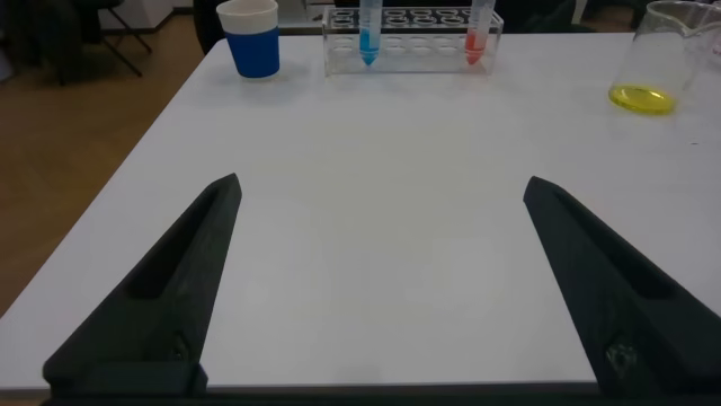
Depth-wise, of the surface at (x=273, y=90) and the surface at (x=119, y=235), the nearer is the surface at (x=119, y=235).
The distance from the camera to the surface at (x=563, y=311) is 24.7 cm.
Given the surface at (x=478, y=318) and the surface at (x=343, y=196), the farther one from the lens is the surface at (x=343, y=196).
